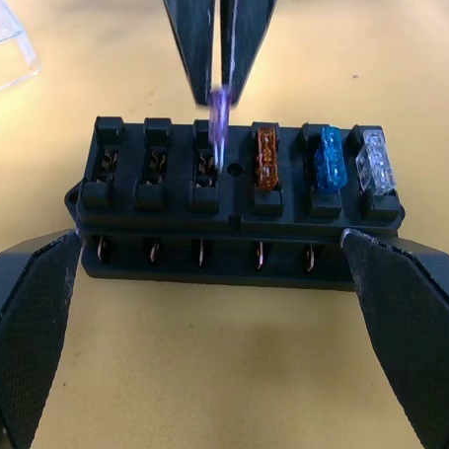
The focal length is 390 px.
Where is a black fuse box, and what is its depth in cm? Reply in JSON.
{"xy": [152, 207], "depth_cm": 10.9}
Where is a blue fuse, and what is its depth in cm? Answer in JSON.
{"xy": [328, 158], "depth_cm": 10.9}
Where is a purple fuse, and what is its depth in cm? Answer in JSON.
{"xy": [220, 103], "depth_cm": 9.3}
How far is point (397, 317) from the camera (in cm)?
7.6
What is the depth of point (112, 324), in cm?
12.1
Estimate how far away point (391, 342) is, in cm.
7.8
